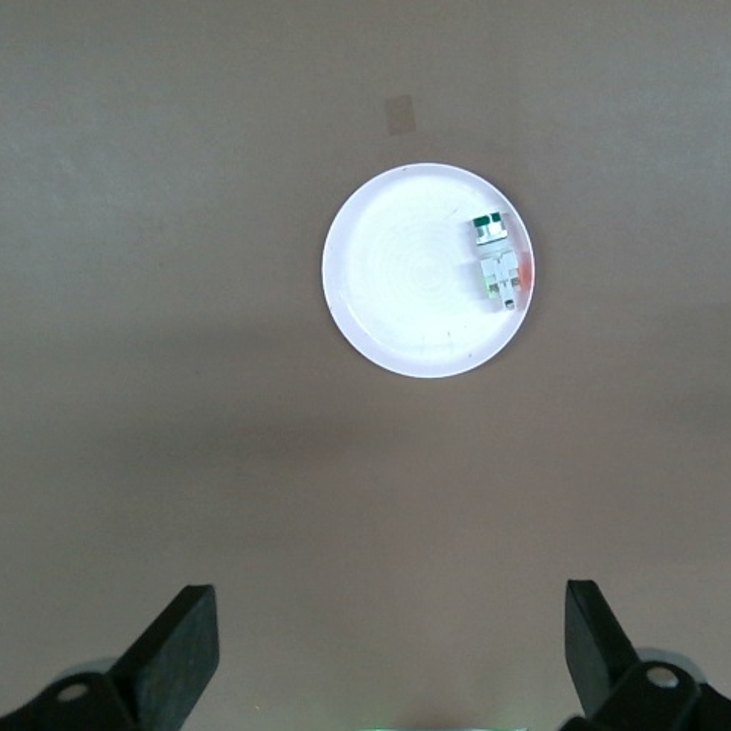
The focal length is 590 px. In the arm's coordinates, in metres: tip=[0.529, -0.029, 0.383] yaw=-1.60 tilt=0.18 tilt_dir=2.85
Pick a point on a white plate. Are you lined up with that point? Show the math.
White plate: at (408, 303)
Spot straight below the gripper: (440, 329)
Error right in the image ≈ -0.029 m
Error up in the image ≈ 0.023 m
Image right, in the arm's axes = (cos(yaw), sin(yaw)) = (cos(-1.60), sin(-1.60)) = (-0.029, -1.000)
Image up, in the arm's axes = (-sin(yaw), cos(yaw)) = (1.000, -0.029)
Move = error right × image right + error up × image up = -0.029 × (-0.029, -1.000) + 0.023 × (1.000, -0.029) = (0.024, 0.028) m
New position = tip + move = (0.529, -0.029) + (0.024, 0.028) = (0.553, -0.001) m
Distance to move = √(0.024² + 0.028²) = 0.037 m
Lined up (within 0.02 m)? 0.037 ≥ 0.02, so no
